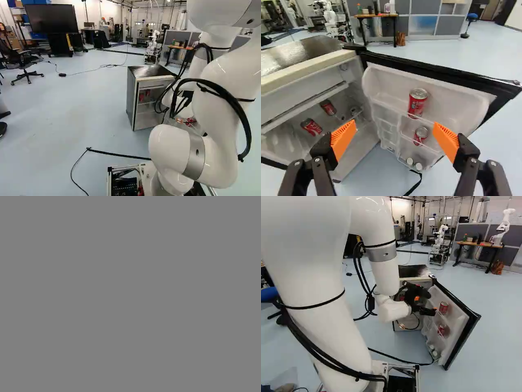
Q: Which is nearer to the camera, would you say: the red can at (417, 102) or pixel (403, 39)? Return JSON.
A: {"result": "red can at (417, 102)"}
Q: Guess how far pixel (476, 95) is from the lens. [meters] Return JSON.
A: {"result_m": 0.23}
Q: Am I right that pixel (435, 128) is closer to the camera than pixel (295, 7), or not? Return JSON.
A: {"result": true}
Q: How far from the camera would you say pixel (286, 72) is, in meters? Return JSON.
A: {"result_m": 0.24}
